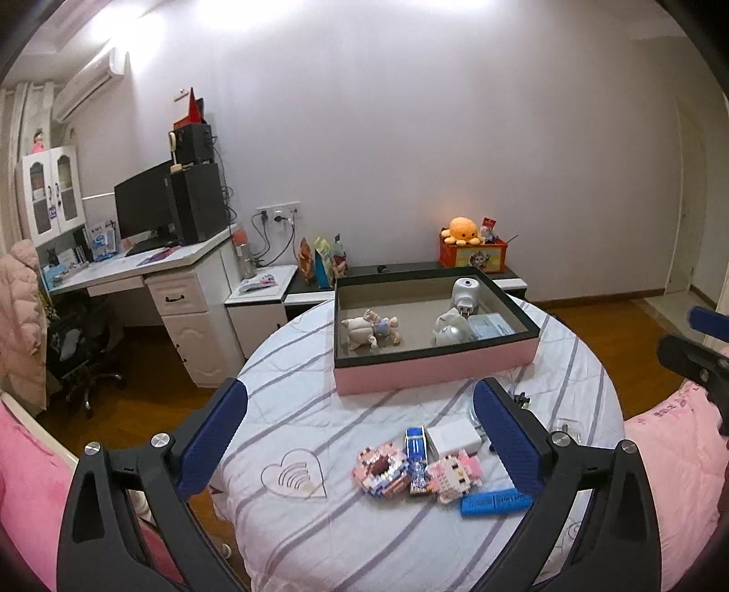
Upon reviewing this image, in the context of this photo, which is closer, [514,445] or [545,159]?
[514,445]

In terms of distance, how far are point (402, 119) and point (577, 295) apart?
175.5cm

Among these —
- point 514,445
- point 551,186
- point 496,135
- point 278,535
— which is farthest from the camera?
point 551,186

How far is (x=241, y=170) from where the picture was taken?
4.310ft

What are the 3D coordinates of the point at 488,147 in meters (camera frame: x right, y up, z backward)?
(0.710, 0.833, -1.250)

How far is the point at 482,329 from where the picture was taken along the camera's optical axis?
38.2cm

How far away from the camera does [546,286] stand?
1.62 m

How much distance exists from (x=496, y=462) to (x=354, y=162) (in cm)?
140.0

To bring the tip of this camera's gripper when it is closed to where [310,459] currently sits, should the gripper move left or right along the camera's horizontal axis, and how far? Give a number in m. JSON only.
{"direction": "left", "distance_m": 0.050}

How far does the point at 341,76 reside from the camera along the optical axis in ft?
3.58

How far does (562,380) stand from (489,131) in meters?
1.44

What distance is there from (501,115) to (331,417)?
165.5 cm

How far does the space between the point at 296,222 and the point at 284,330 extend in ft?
3.60

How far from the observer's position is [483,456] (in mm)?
238

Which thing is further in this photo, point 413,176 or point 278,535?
point 413,176

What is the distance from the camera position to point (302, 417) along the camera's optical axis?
1.027ft

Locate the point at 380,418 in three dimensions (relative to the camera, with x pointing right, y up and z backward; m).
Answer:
(0.026, -0.138, -0.305)

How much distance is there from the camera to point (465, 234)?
50.10 inches

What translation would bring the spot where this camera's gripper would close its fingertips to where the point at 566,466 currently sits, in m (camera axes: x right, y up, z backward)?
(0.055, -0.009, 0.082)

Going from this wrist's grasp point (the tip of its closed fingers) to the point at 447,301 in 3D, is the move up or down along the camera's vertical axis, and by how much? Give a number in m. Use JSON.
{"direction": "up", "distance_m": 0.032}

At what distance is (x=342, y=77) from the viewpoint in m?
1.10

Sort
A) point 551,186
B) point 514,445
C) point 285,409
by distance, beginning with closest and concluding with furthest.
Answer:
point 514,445 < point 285,409 < point 551,186

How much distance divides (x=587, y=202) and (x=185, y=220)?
238.0cm

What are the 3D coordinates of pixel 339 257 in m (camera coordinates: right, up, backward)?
(-0.090, 0.204, -1.342)

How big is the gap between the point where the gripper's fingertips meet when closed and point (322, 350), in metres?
0.31

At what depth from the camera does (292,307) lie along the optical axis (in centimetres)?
127.1

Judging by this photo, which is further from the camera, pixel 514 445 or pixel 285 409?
pixel 285 409
